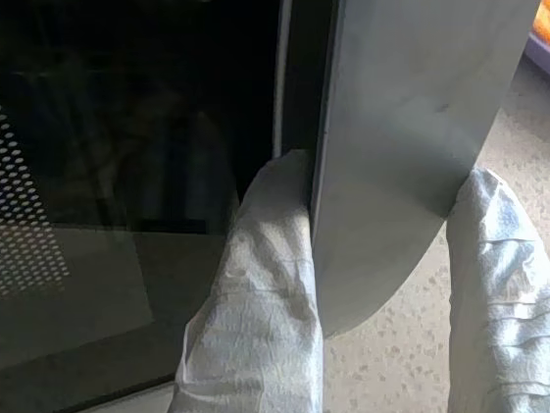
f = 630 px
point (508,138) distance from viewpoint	32.0 centimetres
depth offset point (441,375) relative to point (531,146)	-8.1 centimetres
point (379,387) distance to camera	23.4 centimetres
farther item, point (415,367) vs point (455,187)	point (415,367)
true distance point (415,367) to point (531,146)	14.5 centimetres
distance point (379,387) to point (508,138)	15.7 centimetres
